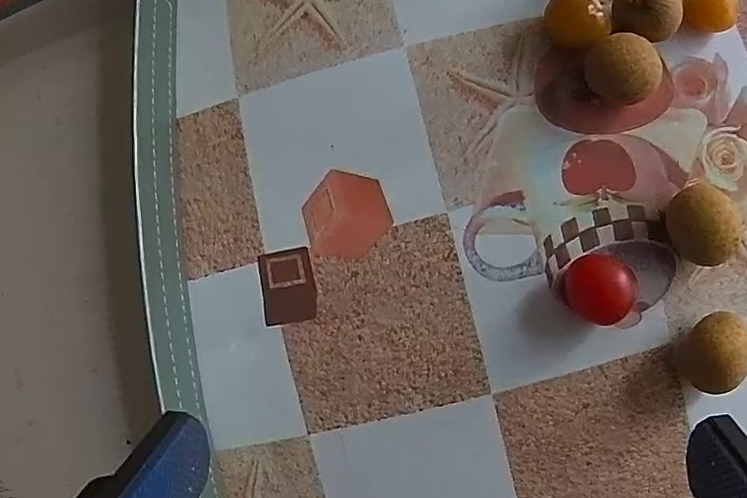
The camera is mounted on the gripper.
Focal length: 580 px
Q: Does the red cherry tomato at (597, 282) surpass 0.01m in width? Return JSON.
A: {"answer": true}
